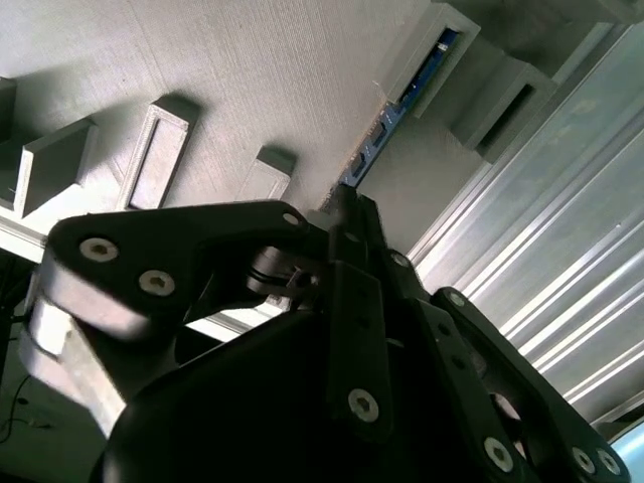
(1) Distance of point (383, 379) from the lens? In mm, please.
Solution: Approximately 74 mm.
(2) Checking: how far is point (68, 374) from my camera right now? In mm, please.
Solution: It's 77 mm away.
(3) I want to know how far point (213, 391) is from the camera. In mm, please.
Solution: Approximately 64 mm.
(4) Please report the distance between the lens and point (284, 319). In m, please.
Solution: Depth: 0.087 m.
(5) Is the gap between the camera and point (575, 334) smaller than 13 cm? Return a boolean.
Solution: False
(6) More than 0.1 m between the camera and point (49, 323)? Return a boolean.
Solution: False
